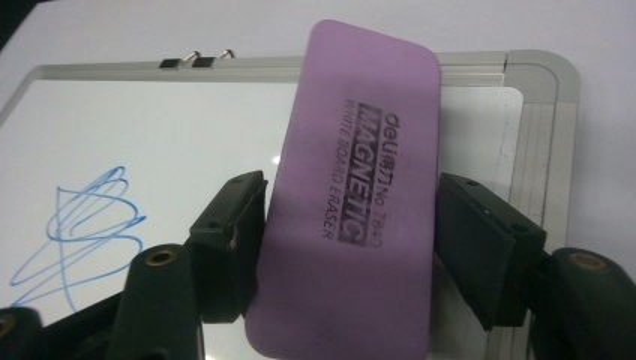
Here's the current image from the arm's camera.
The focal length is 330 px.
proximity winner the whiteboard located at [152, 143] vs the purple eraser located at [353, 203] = the purple eraser
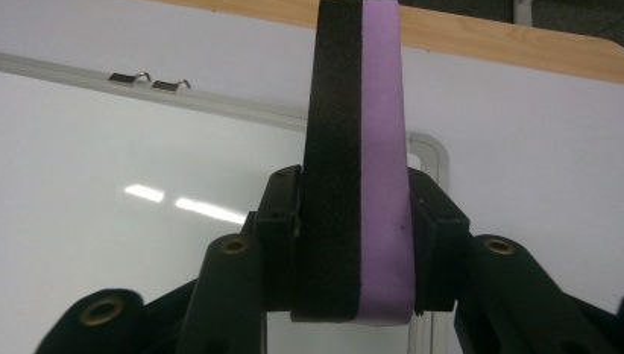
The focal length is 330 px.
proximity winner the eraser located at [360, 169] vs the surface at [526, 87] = the eraser located at [360, 169]
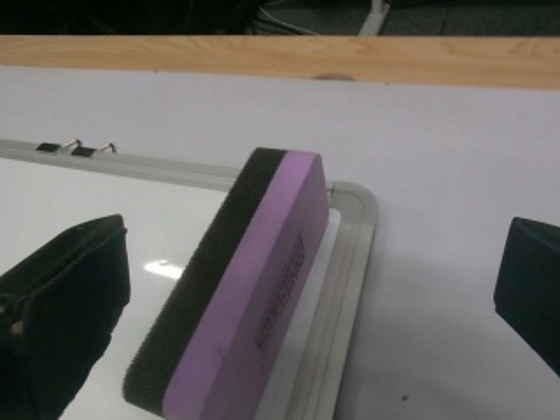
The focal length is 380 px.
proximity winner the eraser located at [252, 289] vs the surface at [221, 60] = the eraser located at [252, 289]
